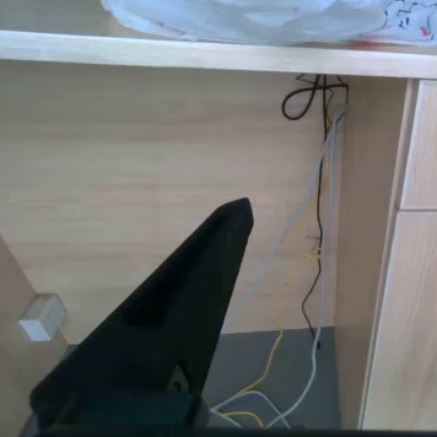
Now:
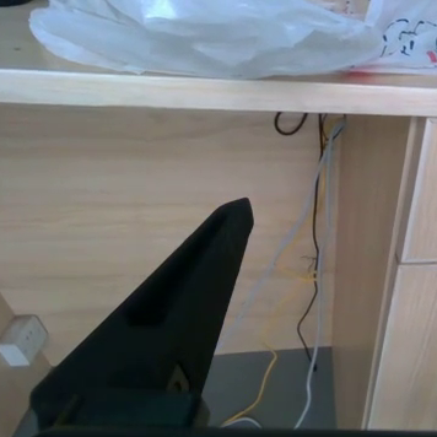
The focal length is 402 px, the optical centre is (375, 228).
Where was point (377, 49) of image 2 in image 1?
[380, 22]
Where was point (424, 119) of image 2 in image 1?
[417, 81]
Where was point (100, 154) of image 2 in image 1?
[121, 137]
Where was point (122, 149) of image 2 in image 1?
[141, 133]
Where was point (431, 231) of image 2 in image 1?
[425, 181]
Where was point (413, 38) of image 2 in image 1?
[408, 15]
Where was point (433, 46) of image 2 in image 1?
[425, 22]
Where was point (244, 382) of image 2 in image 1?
[252, 358]
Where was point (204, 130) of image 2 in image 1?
[217, 115]
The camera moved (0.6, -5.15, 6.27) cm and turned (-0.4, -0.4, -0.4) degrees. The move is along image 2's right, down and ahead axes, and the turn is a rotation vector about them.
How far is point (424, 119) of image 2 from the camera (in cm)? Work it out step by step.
Match in image 1: (417, 81)
Lens distortion: small
Without the rotation = (417, 81) rotated by (0.4, 0.4, 0.4) degrees = (421, 78)
Disparity in y = 78 − 119 = -41 px
Pixels from centre = 78 − 228 = -150 px
Depth = (focal length × move down − pixels from centre × move ahead) ÷ disparity = (402 × (-5.15) − (-150) × 6.27) ÷ (-41) = (-2070.3 − (-940.5)) ÷ (-41) = -1129.8 ÷ (-41) = 27.6 cm
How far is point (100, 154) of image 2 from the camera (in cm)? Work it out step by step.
Match in image 1: (121, 137)
Lens distortion: small
Without the rotation = (121, 137) rotated by (0.4, 0.4, 0.4) degrees = (125, 133)
Disparity in x = 125 − 100 = 25 px
Pixels from centre = 125 − 375 = -250 px
Depth = (focal length × move right − pixels from centre × move ahead) ÷ disparity = (402 × 0.6 − (-250) × 6.27) ÷ 25 = (241.2 − (-1567.5)) ÷ 25 = 1808.7 ÷ 25 = 72.3 cm
